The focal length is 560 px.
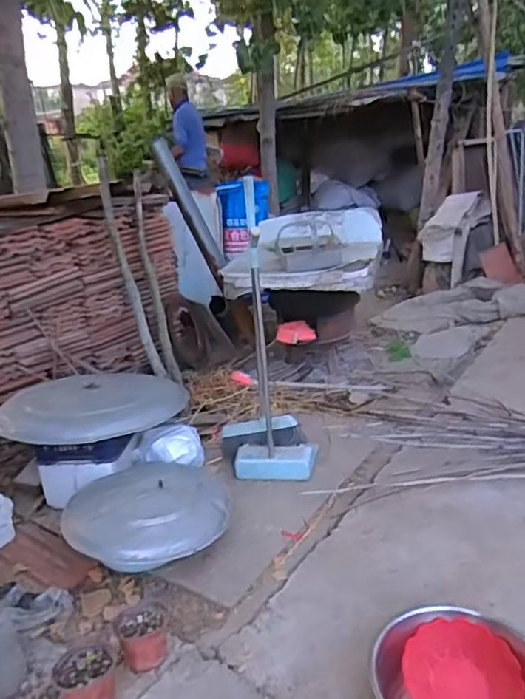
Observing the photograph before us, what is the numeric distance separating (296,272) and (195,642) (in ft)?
5.463

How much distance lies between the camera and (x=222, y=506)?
5.163 ft

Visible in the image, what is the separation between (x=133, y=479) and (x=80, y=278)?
1.350 metres

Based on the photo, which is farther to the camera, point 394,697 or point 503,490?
point 503,490

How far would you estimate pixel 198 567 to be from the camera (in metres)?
1.533

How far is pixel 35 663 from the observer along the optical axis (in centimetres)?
124.5

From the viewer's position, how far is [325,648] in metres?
1.203

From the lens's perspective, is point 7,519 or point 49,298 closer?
point 7,519

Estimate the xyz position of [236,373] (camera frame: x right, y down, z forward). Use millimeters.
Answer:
(-119, 112, 2626)

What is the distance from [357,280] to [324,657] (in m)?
1.759

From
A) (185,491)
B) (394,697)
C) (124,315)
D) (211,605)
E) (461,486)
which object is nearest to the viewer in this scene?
(394,697)

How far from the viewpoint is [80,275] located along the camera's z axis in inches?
103.69

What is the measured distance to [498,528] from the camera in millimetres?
1563

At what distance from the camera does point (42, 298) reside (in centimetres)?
249.2

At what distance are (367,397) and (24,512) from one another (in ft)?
4.655

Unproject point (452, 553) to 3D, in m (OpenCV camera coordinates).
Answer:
(0.490, 0.529, 1.453)

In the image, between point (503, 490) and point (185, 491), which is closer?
point (185, 491)

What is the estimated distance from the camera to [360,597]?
4.384ft

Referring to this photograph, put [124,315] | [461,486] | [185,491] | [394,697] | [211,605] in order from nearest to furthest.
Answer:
[394,697], [211,605], [185,491], [461,486], [124,315]

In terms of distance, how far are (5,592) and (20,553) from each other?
186 mm

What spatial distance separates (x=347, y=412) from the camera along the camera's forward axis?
2349mm

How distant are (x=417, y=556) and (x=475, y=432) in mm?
630

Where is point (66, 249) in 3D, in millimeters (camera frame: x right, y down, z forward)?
(-892, -455, 2554)
